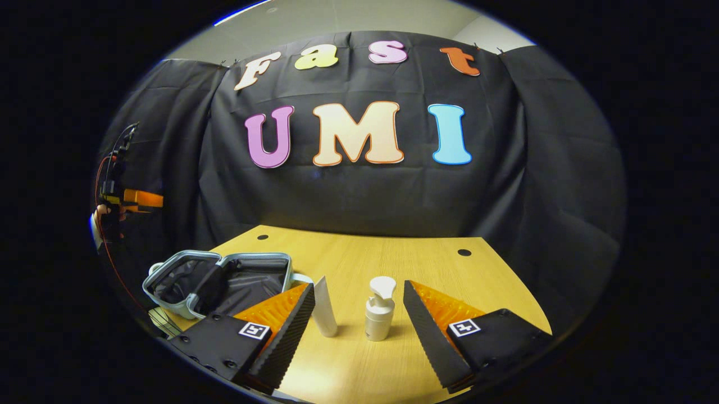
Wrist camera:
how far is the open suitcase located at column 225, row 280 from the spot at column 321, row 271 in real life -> About 32.1 centimeters
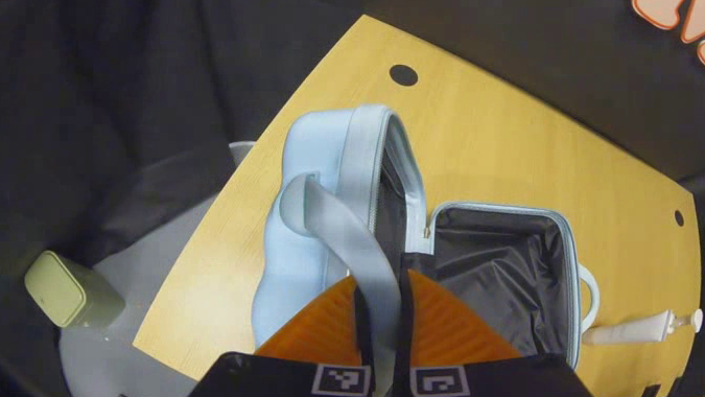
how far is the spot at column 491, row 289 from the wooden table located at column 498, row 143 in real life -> About 29.9 centimeters
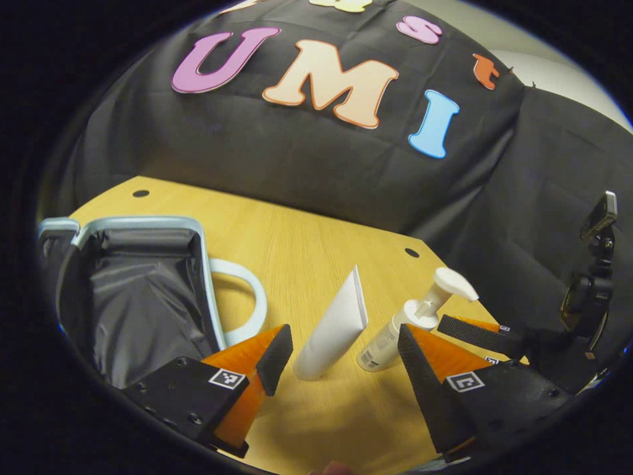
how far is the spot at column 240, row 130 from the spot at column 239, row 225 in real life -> About 30.4 centimeters
